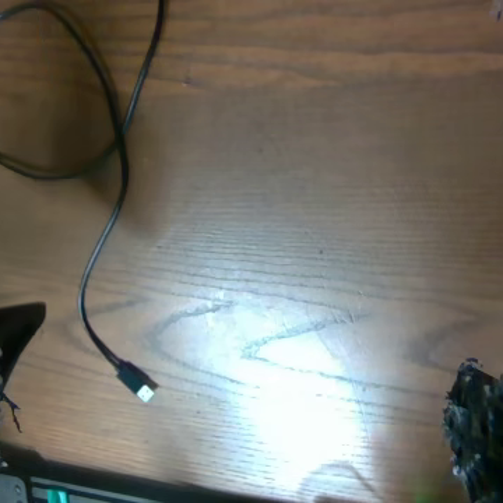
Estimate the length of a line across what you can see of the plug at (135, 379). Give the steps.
Actual size ≈ 4.5 cm
Edge pixels: (119, 363), (152, 396)
Size in pixels = √((152 - 119)² + (396 - 363)²) = 47 px
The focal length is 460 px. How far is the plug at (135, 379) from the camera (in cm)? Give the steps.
Depth = focal length · actual size / size in pixels = 460 · 4.5 / 47 = 44.0 cm
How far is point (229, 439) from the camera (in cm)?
43.3
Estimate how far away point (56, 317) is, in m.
0.45
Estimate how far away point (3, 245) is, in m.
0.45
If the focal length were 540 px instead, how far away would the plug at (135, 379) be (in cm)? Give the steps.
Depth = focal length · actual size / size in pixels = 540 · 4.5 / 47 = 51.7 cm
